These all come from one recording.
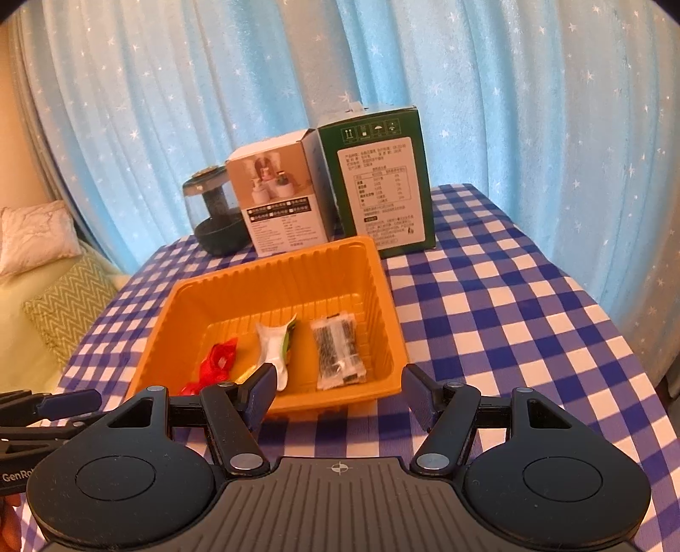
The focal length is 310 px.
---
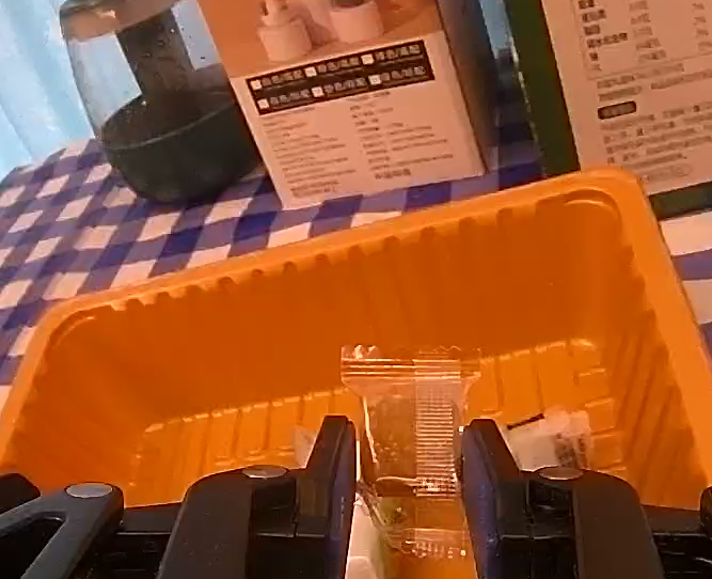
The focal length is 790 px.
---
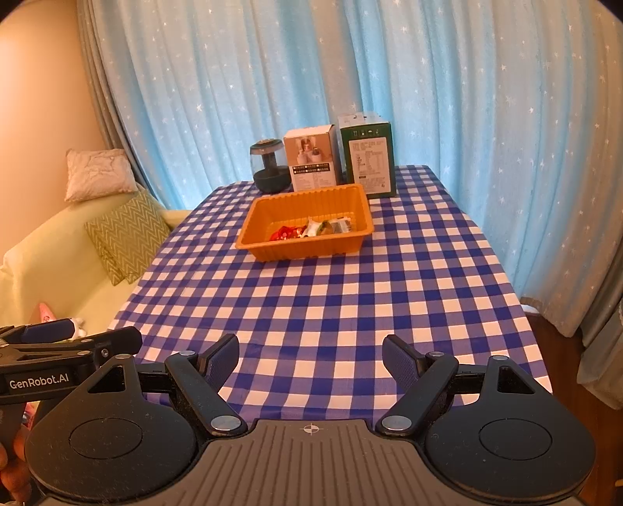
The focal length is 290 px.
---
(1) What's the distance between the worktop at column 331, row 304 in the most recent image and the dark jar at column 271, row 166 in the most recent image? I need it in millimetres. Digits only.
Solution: 596
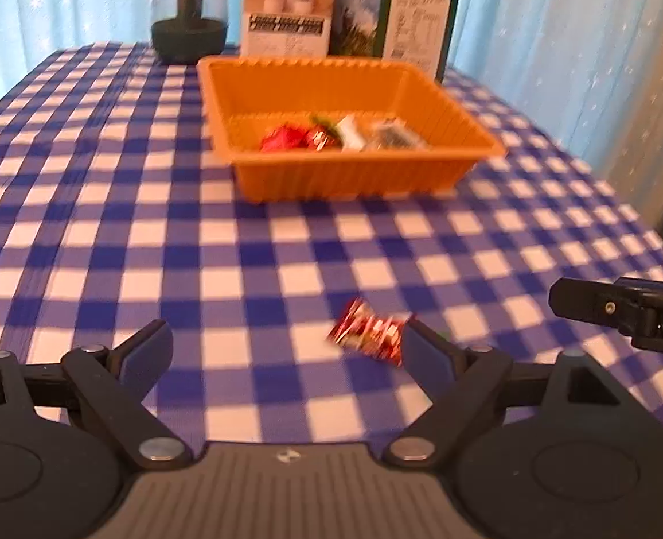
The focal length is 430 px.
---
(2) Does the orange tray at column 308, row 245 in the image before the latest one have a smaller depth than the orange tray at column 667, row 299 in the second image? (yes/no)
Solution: no
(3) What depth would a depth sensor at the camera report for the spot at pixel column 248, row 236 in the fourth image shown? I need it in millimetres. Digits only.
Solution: 333
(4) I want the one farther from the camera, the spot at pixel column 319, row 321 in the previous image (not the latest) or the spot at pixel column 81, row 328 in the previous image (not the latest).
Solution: spot at pixel column 81, row 328 in the previous image (not the latest)
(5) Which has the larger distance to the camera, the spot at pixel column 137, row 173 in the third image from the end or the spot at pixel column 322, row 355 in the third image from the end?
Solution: spot at pixel column 137, row 173 in the third image from the end
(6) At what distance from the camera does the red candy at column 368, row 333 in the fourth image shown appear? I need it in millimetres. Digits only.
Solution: 267
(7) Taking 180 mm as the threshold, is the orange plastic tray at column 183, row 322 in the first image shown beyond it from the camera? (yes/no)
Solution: yes
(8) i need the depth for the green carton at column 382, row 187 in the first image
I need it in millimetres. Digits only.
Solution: 397
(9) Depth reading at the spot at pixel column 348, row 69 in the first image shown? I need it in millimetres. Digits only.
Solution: 530
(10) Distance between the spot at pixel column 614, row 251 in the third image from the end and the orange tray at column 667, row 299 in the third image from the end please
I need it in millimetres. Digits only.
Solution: 49
